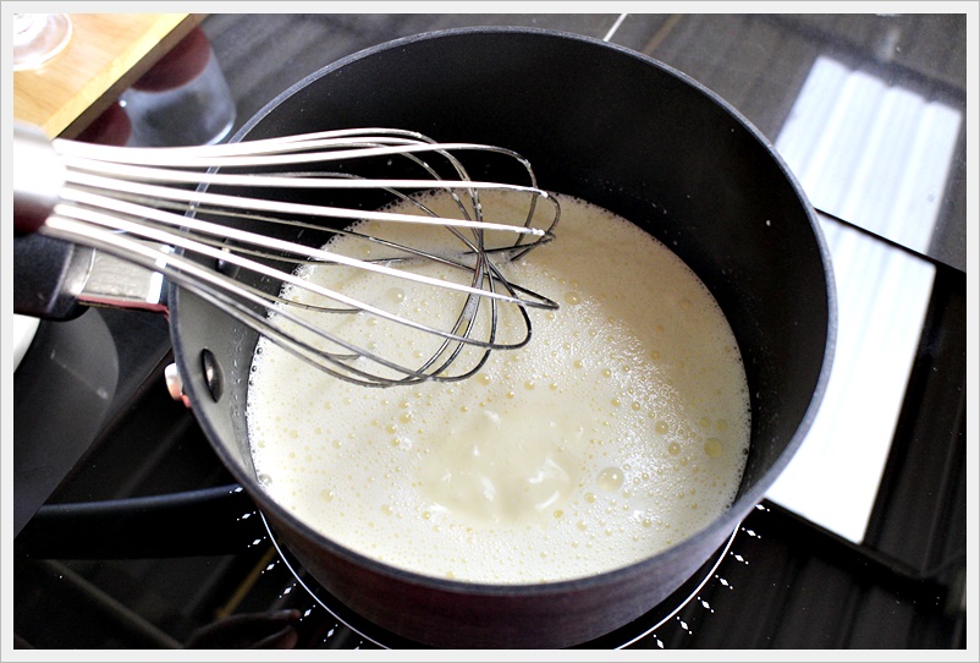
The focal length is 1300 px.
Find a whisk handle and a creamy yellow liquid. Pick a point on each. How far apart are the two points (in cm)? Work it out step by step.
Whisk handle: at (34, 177), depth ≈ 29.8 cm
Creamy yellow liquid: at (523, 423), depth ≈ 39.2 cm
Offset across the image ≈ 13.1 cm
Depth offset = 39.2 - 29.8 = 9.4 cm
Total distance = √(offset across the image² + depth offset²) = √(13.1² + 9.4²) = 16.1 cm
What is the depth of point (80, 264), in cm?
33.8
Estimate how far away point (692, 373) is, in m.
0.409
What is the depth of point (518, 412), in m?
0.394
